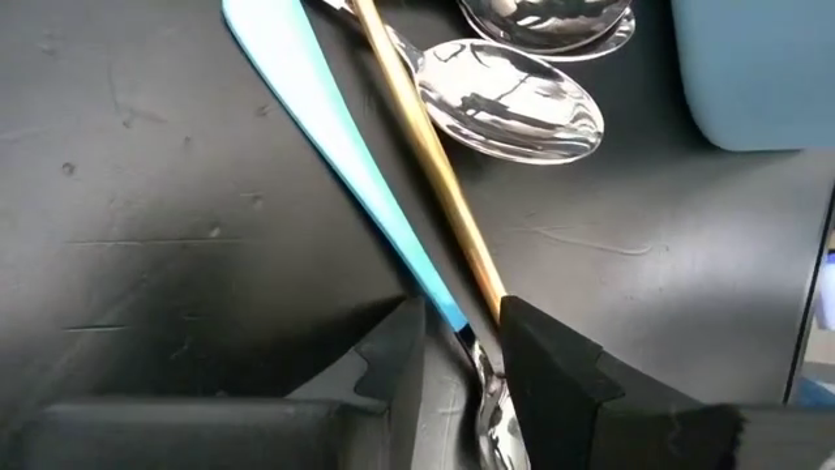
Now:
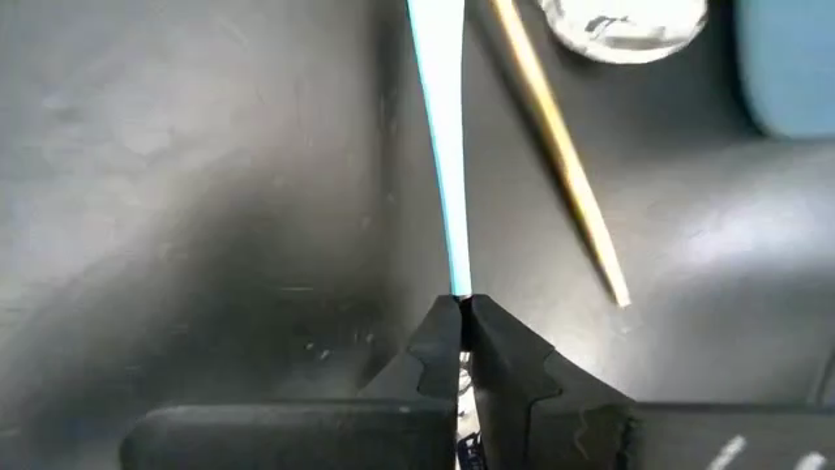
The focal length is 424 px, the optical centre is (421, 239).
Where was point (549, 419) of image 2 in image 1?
on the gripper
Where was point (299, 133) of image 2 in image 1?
[102, 105]
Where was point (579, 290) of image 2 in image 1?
hidden
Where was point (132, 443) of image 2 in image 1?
on the gripper
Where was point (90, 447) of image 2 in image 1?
out of view
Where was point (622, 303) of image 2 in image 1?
hidden
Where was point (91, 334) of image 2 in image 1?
out of view
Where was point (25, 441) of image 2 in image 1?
out of view
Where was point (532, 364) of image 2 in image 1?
on the gripper
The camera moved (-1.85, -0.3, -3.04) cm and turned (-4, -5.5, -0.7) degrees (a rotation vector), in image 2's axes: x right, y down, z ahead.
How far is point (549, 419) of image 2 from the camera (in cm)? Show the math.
Match in image 1: it moves with the camera, so can't triangulate
Depth by eye ≈ 5.3 cm
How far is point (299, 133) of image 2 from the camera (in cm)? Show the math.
Match in image 1: (102, 105)
Lens distortion: small
Corrected for the turn = (102, 105) rotated by (4, 5.5, 0.7) degrees = (157, 78)
Disparity in x = 157 - 299 = -142 px
Pixels from centre = 157 - 421 = -264 px
Depth = (focal length * move right - pixels from centre * move ahead) / disparity = (424 * (-1.85) - (-264) * (-3.04)) / (-142) = (-784.4 - 802.56) / (-142) = -1586.96 / (-142) = 11.2 cm
